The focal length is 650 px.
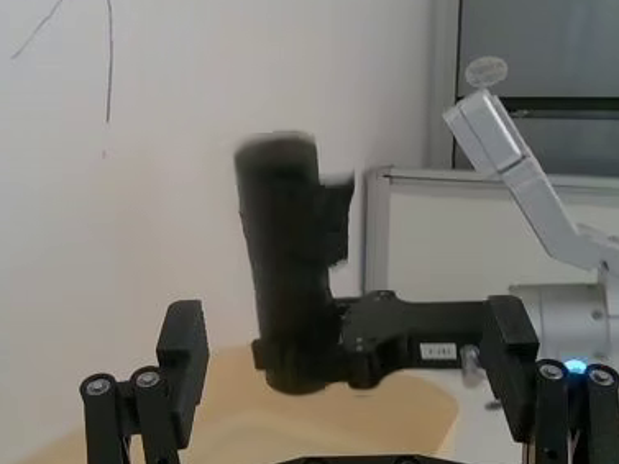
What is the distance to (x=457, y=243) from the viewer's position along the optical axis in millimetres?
882

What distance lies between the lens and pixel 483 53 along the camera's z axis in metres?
1.085

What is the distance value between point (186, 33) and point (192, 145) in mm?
95

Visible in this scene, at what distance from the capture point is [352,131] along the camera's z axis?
0.903 m

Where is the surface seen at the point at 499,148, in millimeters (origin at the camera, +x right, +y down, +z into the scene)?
(94, -41, 320)

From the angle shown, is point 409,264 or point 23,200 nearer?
point 23,200

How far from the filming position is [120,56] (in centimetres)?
49.2

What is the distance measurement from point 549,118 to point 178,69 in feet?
2.355

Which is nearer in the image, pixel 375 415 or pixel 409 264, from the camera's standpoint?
pixel 375 415

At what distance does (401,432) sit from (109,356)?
0.295 meters

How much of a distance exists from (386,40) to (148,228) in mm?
548

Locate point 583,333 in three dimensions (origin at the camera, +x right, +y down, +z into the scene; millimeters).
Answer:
(147, 54, 339)

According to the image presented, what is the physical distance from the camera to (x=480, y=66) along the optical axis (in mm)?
1064

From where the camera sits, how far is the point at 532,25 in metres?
1.048

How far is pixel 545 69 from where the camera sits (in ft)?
3.434

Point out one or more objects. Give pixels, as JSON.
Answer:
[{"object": "roll", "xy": [289, 266]}]

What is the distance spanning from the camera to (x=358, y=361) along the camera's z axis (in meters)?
0.361

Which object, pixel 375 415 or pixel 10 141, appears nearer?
pixel 10 141
